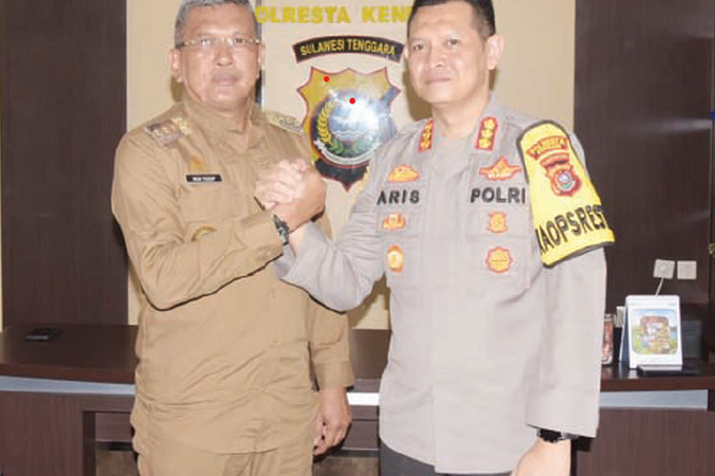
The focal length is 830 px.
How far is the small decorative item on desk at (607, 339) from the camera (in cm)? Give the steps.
Edges: (608, 313), (607, 365)
Real size ≈ 15.9 cm
Apparent size = √((608 - 607)² + (365 - 313)²) = 52 px
Depth = focal length · real size / apparent size = 830 · 15.9 / 52 = 253.8 cm
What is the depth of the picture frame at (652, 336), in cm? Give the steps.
Edges: (652, 295), (652, 370)
Real size ≈ 22.5 cm
Apparent size = 370 - 295 = 75 px
Depth = focal length · real size / apparent size = 830 · 22.5 / 75 = 249.0 cm
